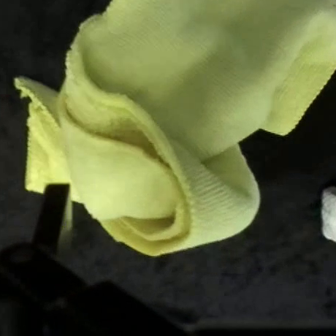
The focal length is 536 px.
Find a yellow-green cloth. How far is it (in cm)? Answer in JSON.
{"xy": [209, 45], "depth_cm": 24.1}
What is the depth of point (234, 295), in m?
0.353
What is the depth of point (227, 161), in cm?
23.6
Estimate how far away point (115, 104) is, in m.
0.206
